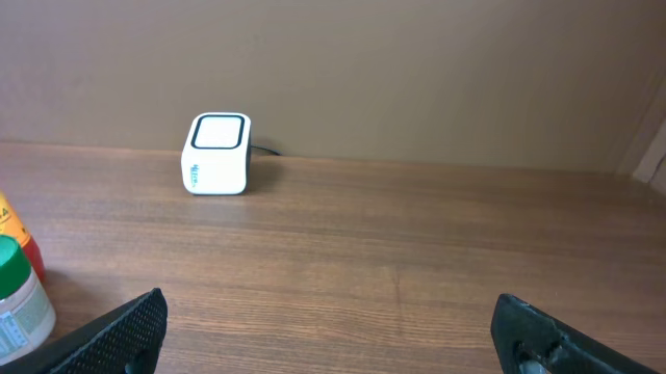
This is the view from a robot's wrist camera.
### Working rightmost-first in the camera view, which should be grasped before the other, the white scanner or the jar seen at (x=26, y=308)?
the white scanner

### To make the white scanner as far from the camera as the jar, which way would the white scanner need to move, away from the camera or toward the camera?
toward the camera

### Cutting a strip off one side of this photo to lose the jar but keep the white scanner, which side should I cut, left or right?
left

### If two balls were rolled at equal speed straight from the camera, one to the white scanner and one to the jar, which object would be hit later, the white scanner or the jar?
the white scanner

